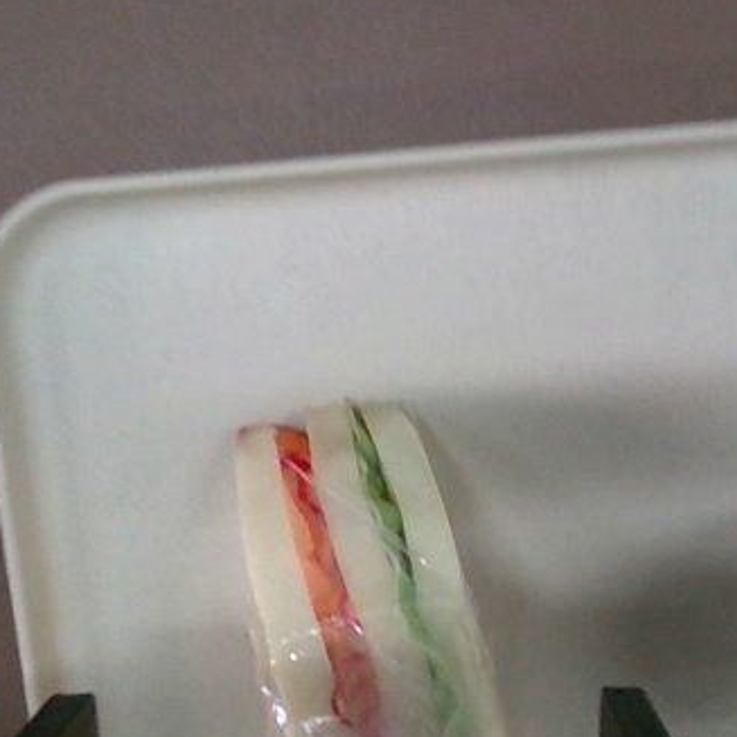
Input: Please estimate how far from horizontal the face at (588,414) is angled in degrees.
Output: 0°
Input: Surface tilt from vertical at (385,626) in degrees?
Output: 51°
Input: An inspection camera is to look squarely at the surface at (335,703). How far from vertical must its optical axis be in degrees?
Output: 26°
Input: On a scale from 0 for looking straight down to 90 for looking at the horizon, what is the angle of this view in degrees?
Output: 7°
